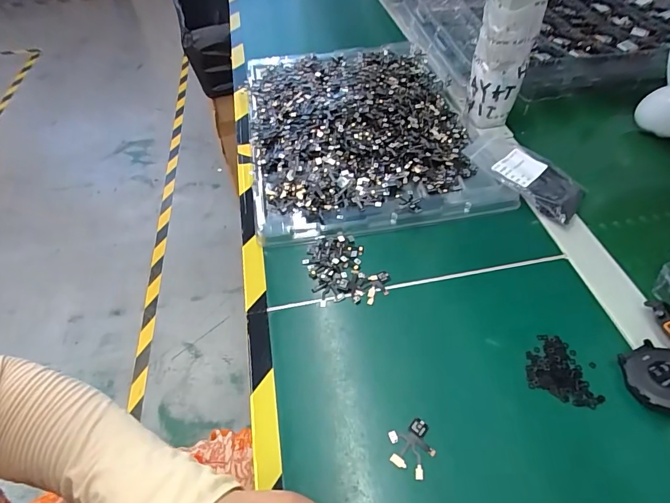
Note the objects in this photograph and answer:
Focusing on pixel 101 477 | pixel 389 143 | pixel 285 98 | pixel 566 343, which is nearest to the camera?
pixel 101 477

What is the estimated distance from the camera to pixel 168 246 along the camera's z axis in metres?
1.406

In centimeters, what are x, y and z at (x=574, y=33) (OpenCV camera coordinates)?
(38.1, -34.7, 63.5)

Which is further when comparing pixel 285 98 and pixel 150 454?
pixel 285 98

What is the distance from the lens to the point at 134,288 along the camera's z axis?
50.23 inches

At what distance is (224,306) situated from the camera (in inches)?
48.99

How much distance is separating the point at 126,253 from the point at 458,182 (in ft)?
4.192

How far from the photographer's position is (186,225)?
59.87 inches

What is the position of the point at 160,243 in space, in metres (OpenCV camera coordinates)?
(-0.633, -0.030, 1.444)

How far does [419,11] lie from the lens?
2.309 ft

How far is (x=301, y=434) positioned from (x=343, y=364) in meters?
0.060

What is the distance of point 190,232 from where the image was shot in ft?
4.882

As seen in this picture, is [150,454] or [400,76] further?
[400,76]

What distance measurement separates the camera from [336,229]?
395 millimetres

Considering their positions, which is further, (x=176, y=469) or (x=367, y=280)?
(x=367, y=280)

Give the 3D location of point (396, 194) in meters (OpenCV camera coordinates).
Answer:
(0.065, -0.060, 0.422)

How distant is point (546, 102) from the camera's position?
0.583 meters

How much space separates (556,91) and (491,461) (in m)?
0.522

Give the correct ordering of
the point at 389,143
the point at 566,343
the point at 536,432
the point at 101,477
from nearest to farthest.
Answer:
the point at 101,477 → the point at 536,432 → the point at 566,343 → the point at 389,143

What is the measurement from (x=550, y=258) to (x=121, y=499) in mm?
387

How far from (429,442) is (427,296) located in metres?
0.122

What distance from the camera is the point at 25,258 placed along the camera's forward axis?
1417 millimetres

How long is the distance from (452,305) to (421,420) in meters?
0.104
